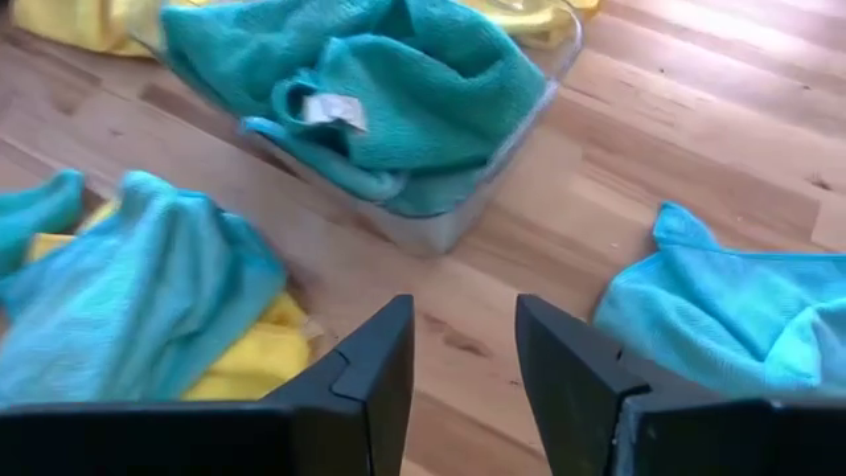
gripper to the white tag: go left or go right?
left

Along the gripper's forward direction, how far do the fingertips have left to the white tag? Measure in inches. A rough figure will do. Number only.
6

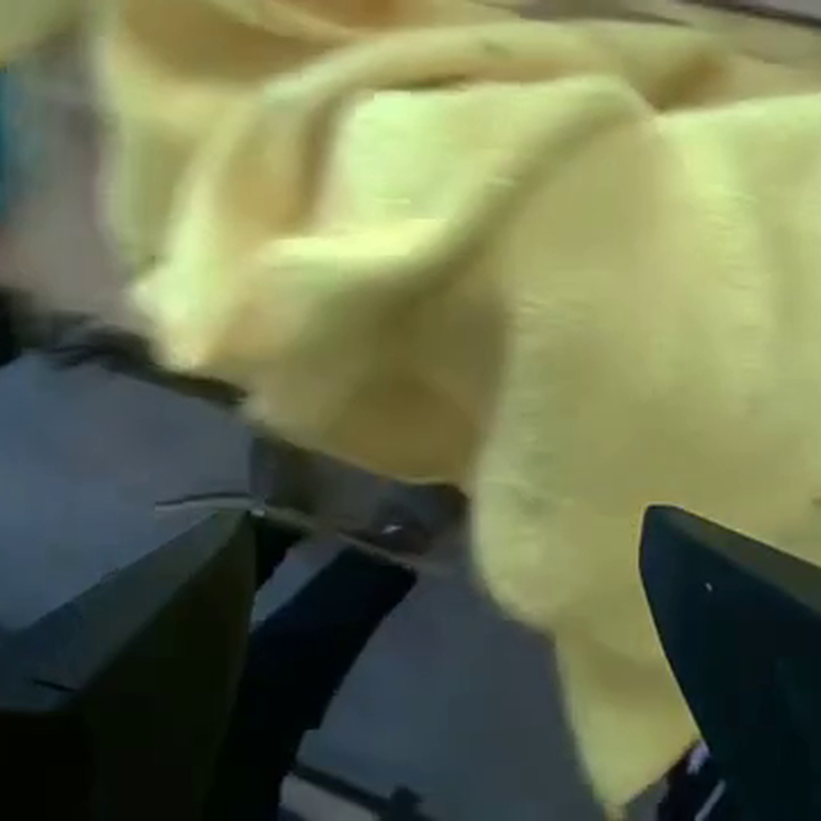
gripper to the yellow towel at column 646, row 297: go left or go right?
right

Along the gripper's forward direction, how far do the fingertips have left to the yellow towel at column 646, row 297? Measure in inches. A rough figure will do. Number only.
2

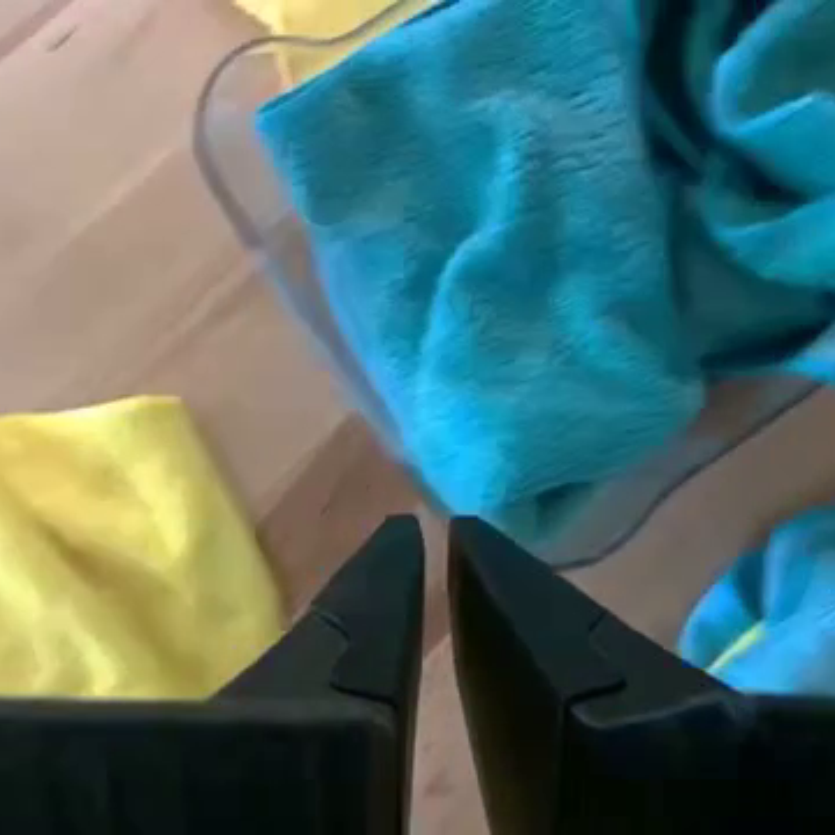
gripper to the yellow towel at column 33, row 546: go left or go right?
left

Along the gripper's forward direction, how far do the fingertips have left to the yellow towel at column 33, row 546? Measure in inches. A rough figure will do. Number only.
6

